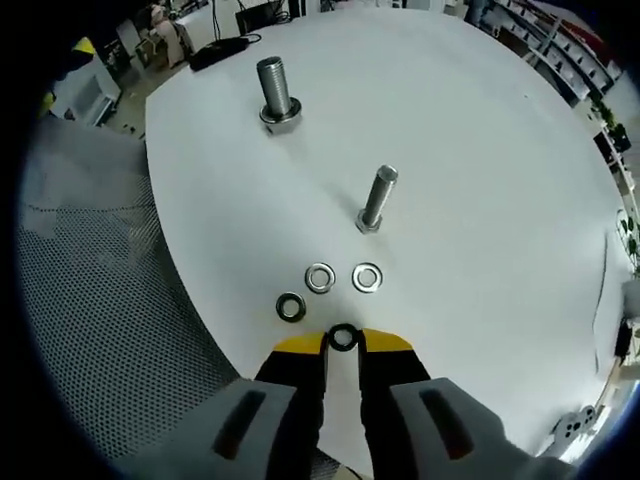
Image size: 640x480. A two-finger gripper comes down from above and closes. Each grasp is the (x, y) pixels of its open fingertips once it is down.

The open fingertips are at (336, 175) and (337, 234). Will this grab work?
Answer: No

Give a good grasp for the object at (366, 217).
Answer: [[364, 179], [385, 228]]

